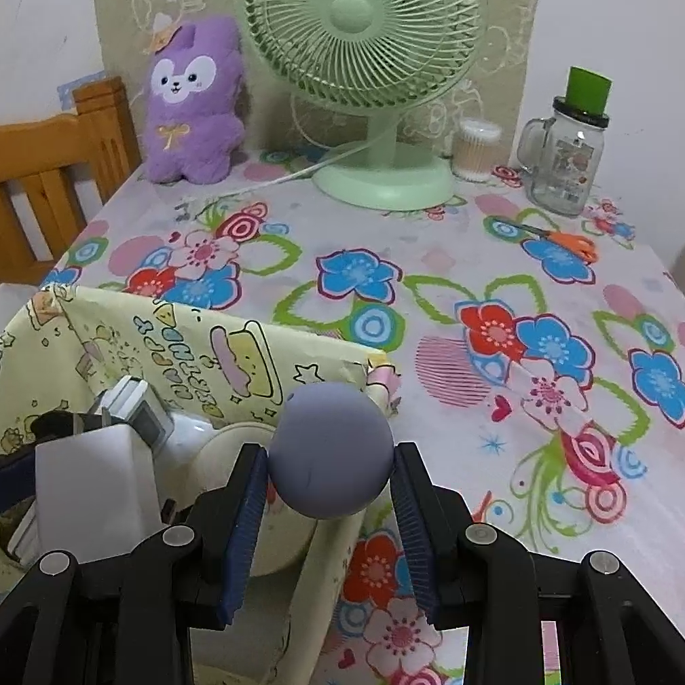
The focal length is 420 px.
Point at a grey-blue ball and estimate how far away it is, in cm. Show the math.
Position in the image: (329, 453)
Endpoints: (310, 517), (354, 386)
Size in the image = √((354 - 310)² + (517 - 386)²) = 138 px
Physical size ≈ 4.1 cm
Depth = focal length × physical size / size in the image = 420 × 4.1 / 138 = 12.5 cm
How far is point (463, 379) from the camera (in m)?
0.28
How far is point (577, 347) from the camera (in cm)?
29.7
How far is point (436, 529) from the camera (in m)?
0.08
